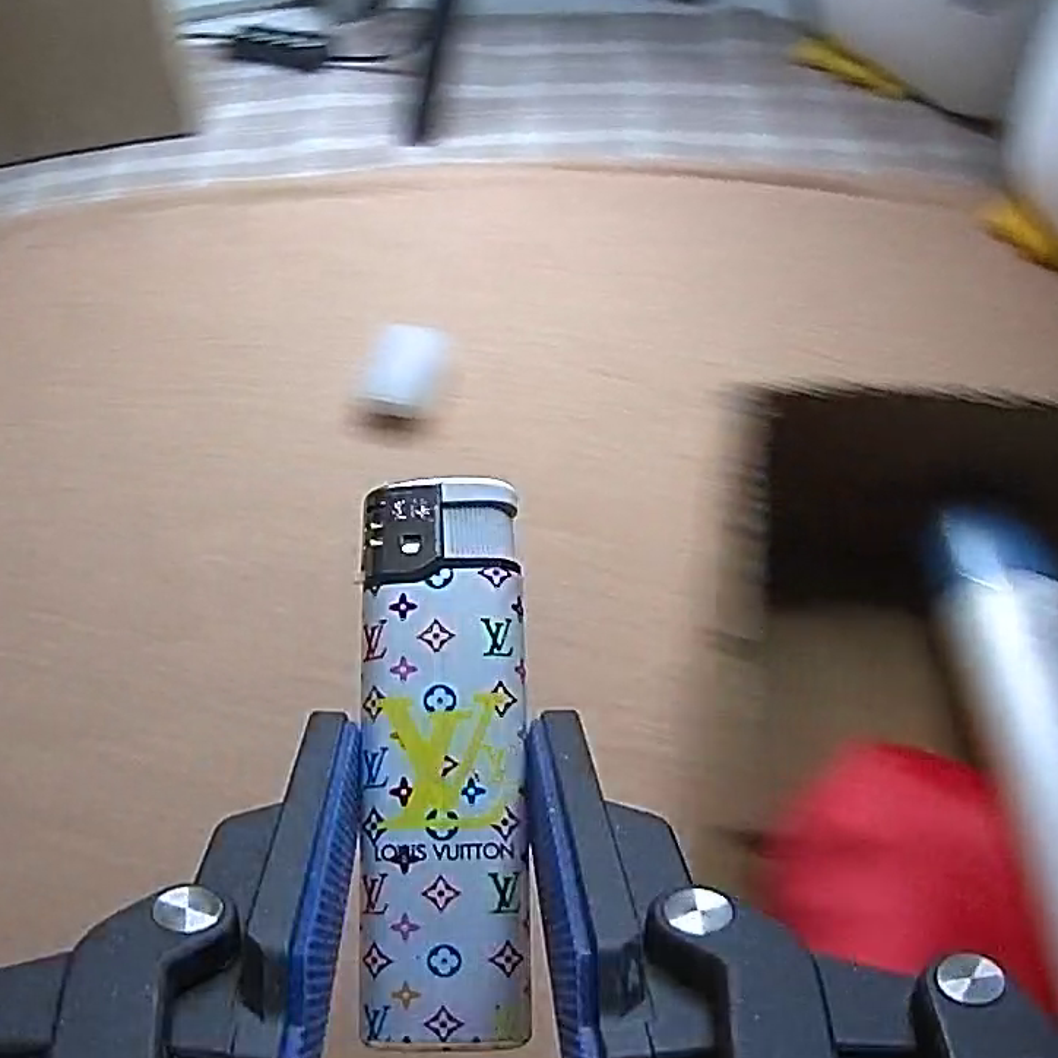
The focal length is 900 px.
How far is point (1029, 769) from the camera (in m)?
0.154
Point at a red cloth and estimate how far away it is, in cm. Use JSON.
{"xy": [893, 868], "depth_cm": 15.2}
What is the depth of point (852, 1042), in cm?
6.6
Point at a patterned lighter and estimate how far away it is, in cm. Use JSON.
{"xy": [447, 953], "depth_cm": 10.4}
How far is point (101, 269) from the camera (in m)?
0.355
